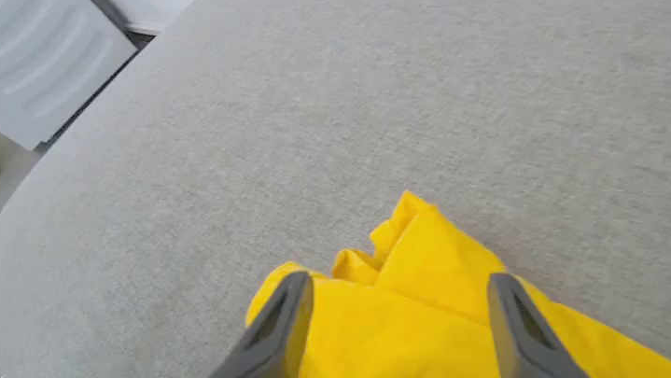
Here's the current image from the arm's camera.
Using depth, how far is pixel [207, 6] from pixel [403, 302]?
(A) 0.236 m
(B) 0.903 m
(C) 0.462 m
(C)
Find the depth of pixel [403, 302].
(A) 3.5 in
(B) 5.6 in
(B)
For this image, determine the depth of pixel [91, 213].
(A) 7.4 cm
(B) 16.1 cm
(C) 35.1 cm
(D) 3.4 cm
(C)
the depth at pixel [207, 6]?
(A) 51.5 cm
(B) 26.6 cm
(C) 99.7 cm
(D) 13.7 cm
(A)
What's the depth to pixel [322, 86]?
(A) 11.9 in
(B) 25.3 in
(A)
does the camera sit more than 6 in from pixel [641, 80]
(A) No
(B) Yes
(B)
